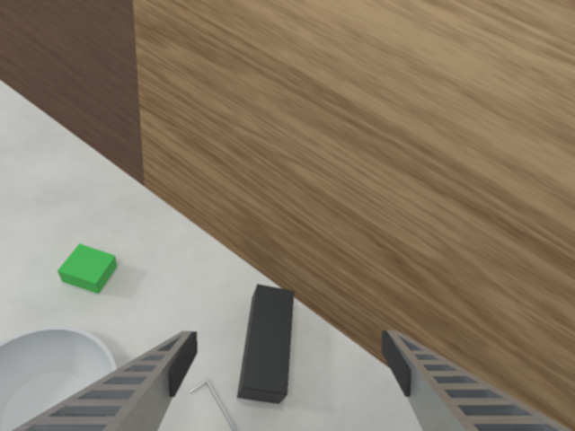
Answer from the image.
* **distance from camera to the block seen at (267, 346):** 12.7 inches.
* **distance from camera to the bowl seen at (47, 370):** 11.5 inches.
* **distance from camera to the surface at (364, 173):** 24.3 inches.
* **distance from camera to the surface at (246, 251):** 37.6 inches.
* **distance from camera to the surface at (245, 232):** 35.7 inches.
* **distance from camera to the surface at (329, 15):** 19.8 inches.
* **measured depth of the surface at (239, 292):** 15.2 inches.
